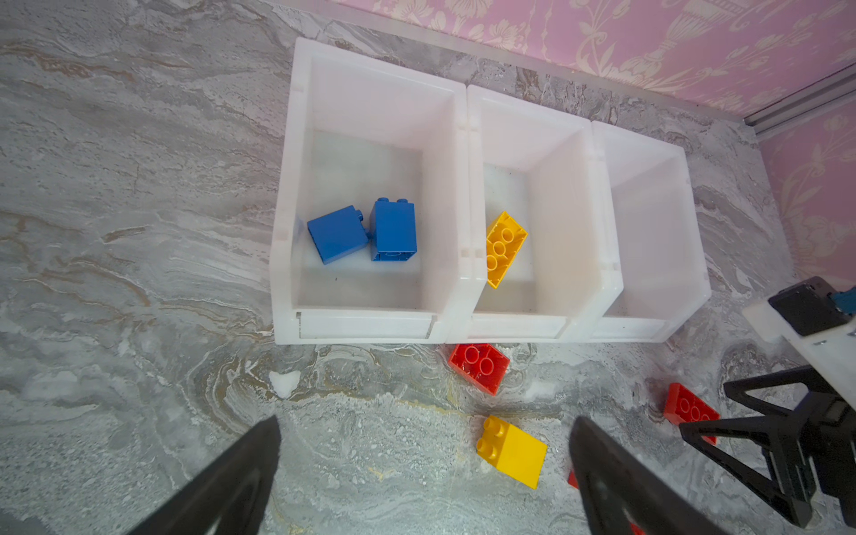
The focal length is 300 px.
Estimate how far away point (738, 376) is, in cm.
38.1
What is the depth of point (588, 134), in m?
0.26
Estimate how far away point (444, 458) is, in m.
0.25
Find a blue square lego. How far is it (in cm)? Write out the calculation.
Location: (340, 236)
Opposite edges: (315, 244), (361, 223)
Size in pixels = sqrt((361 - 315)^2 + (244 - 223)^2) = 51 px
True size ≈ 3.8 cm
Distance from the camera = focal length * true size / size in pixels = 300 * 3.8 / 51 = 22.4 cm
